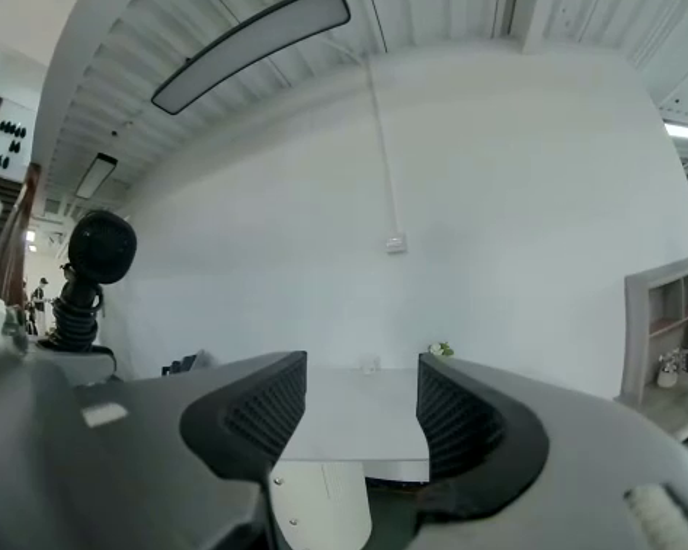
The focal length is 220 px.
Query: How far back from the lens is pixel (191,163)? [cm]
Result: About 152.1 centimetres
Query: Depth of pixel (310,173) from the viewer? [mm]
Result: About 1104 millimetres
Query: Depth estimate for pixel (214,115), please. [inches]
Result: About 53.0 inches
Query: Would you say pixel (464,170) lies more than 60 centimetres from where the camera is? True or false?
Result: True
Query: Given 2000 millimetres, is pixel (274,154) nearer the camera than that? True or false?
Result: True
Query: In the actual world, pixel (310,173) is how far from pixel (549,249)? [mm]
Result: About 1218 millimetres
